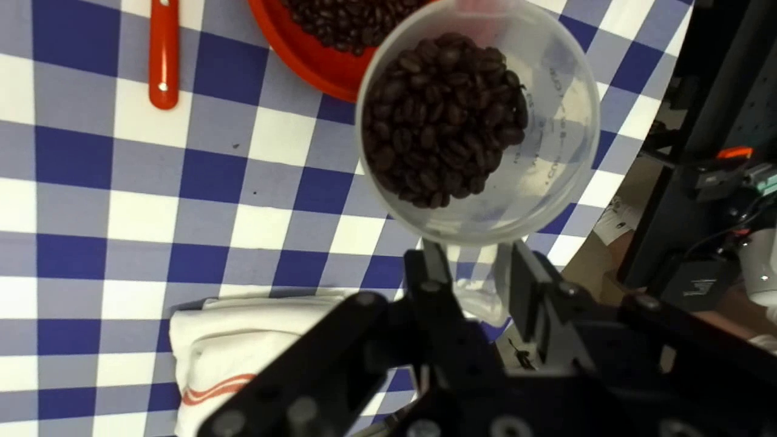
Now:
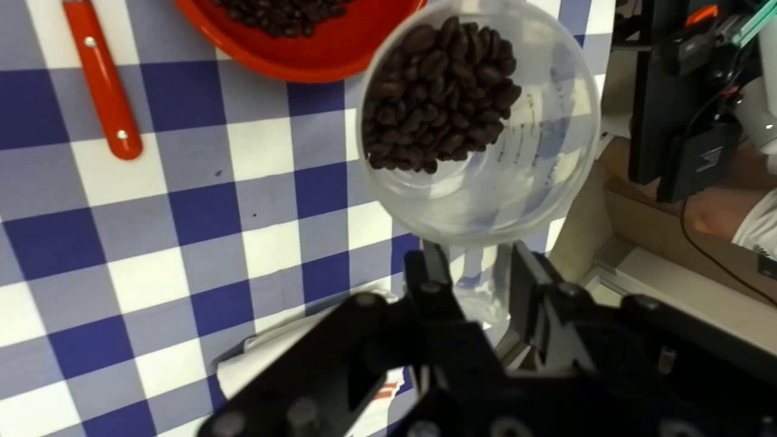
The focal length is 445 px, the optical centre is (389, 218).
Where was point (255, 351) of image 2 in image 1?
[212, 311]
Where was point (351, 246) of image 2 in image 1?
[332, 250]
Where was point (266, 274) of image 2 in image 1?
[246, 247]
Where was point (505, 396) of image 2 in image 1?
on the gripper
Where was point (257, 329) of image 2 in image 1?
[221, 293]
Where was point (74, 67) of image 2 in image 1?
[143, 16]
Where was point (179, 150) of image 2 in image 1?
[209, 115]
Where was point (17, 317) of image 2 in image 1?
[17, 209]
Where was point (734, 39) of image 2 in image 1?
[759, 185]
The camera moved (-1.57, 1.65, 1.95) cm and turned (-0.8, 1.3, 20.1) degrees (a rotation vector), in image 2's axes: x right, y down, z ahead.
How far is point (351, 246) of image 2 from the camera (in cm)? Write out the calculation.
In image 1: (332, 250)
Lens distortion: small
With the camera's turn undone = (332, 250) rotated by (0.8, -1.3, -20.1) degrees = (335, 263)
Disparity in y = 263 − 246 = 17 px
Pixels from centre = 263 − 218 = 45 px
Depth = (focal length × move down − pixels from centre × move ahead) / disparity = (445 × 1.65 − 45 × 1.95) / 17 = (734.25 − 87.75) / 17 = 646.5 / 17 = 38.0 cm
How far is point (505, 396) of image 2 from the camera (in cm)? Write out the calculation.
In image 1: it moves with the camera, so can't triangulate
Depth by eye ≈ 8.0 cm
